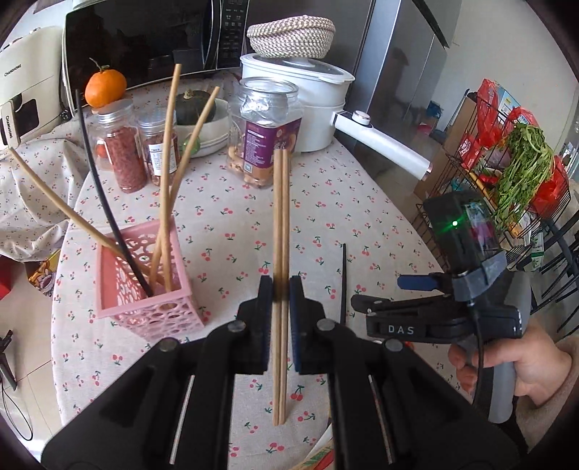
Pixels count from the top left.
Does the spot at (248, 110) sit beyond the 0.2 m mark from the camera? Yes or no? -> Yes.
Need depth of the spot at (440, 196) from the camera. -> ~0.12 m.
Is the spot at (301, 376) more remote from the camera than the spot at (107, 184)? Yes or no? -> No.
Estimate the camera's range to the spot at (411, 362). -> ~0.05 m.
